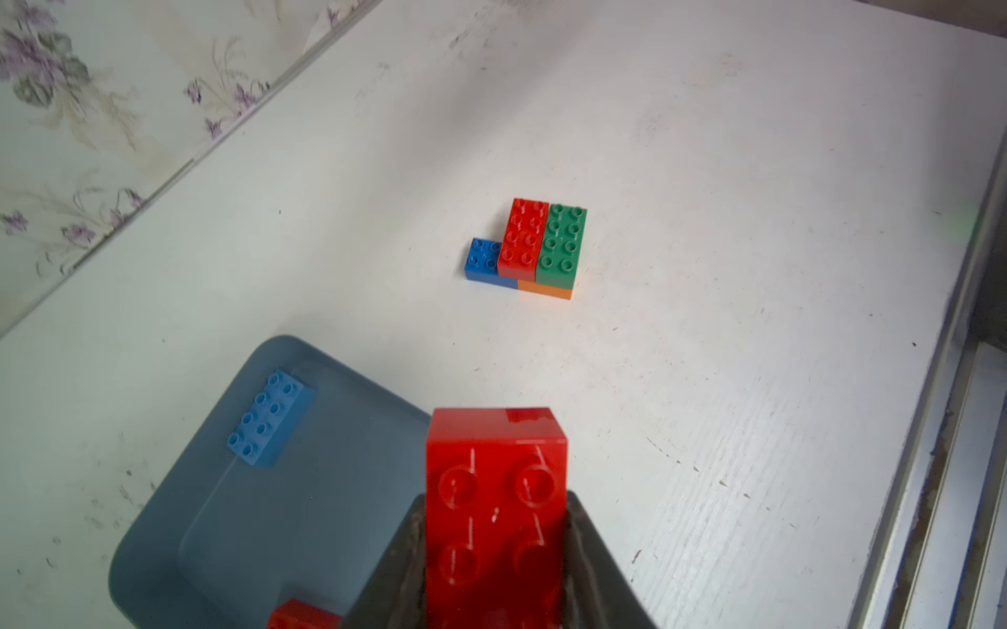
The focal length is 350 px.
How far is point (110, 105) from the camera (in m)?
0.381
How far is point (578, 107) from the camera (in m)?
0.394
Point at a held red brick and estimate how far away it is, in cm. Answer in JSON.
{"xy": [494, 479], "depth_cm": 8.0}
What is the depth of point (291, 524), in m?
0.268
